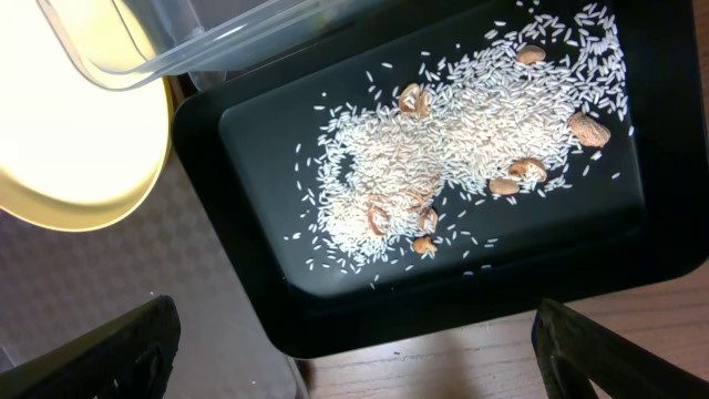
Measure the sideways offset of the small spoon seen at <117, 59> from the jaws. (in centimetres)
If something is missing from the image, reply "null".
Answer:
null
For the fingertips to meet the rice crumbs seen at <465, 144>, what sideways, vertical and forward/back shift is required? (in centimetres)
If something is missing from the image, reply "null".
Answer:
right by 7.2, up by 0.7, forward by 14.9
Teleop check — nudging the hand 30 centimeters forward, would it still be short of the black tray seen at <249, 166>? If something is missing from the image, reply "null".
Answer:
No.
